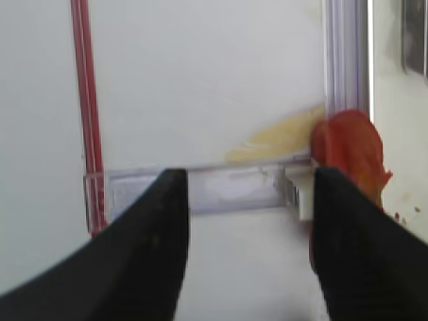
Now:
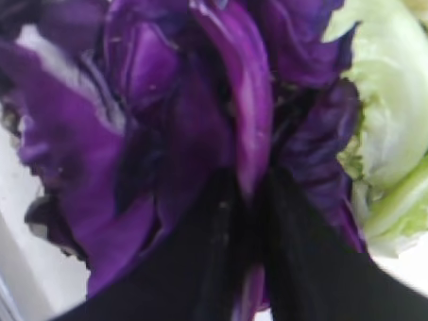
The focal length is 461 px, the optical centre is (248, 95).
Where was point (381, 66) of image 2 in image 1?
out of view
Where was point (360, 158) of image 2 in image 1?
out of view
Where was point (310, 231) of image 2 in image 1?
on the gripper
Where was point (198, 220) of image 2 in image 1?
on the gripper
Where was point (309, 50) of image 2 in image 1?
out of view
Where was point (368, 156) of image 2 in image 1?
out of view
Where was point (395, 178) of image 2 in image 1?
out of view
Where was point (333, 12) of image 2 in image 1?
out of view
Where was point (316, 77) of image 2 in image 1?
out of view
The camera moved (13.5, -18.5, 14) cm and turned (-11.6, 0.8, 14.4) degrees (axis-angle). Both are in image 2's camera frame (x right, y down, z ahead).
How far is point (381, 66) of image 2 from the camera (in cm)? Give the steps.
Same point in image 1: out of view, so can't triangulate
Estimated depth ~ 12.8 cm
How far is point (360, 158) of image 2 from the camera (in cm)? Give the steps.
Same point in image 1: out of view, so can't triangulate
Estimated depth ~ 14.3 cm
